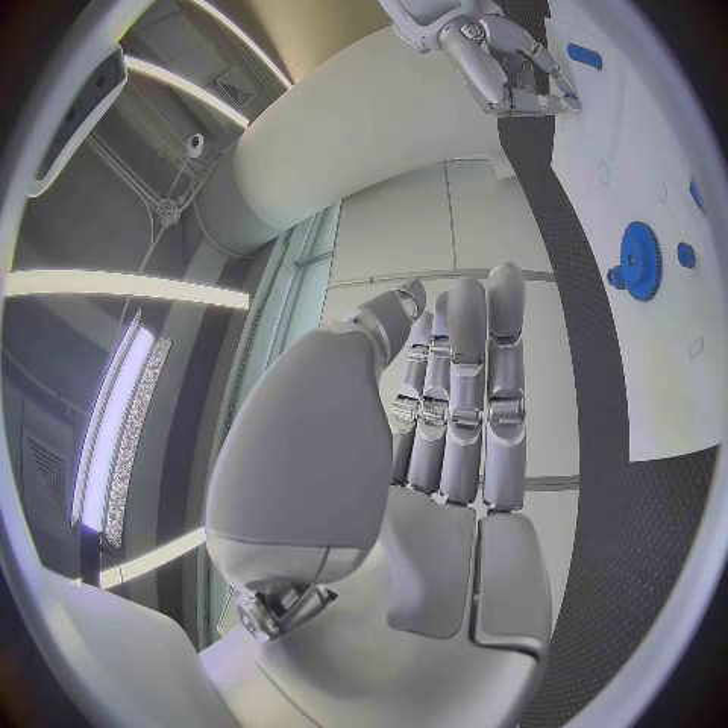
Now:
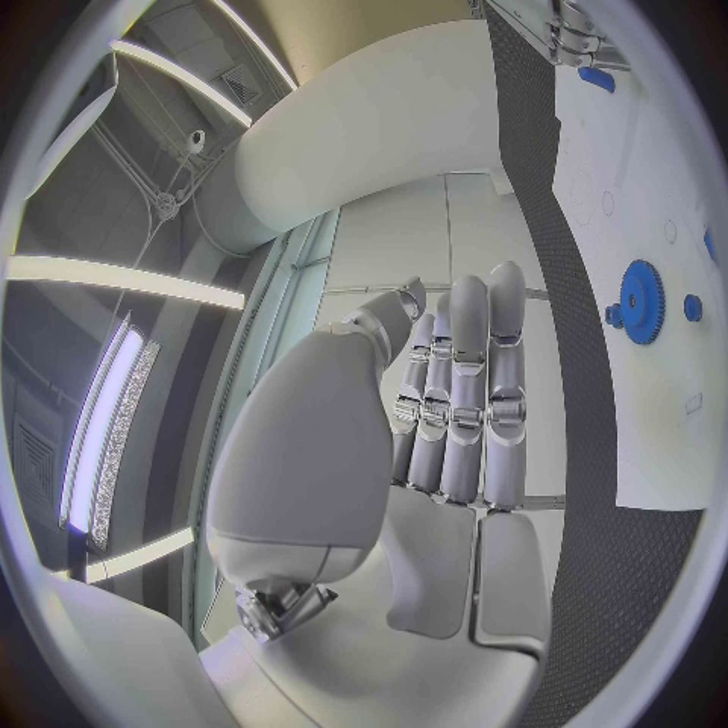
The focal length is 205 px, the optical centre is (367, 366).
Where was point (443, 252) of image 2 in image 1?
[446, 239]
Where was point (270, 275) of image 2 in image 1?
[274, 273]
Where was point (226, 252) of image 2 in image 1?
[229, 254]
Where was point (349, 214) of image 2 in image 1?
[351, 207]
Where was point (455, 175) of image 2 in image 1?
[455, 162]
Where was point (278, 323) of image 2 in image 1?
[284, 321]
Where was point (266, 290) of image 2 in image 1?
[270, 288]
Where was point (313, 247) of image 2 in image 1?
[315, 243]
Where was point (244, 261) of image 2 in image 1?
[248, 261]
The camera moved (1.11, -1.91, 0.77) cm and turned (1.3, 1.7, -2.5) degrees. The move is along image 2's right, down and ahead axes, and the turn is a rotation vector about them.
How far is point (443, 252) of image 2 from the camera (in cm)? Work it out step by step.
Match in image 1: (446, 239)
Lens distortion: too large to triangulate
Estimated depth: about 117.5 cm
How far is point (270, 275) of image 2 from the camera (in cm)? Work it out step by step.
Match in image 1: (274, 273)
Lens distortion: too large to triangulate
Estimated depth: about 196.6 cm
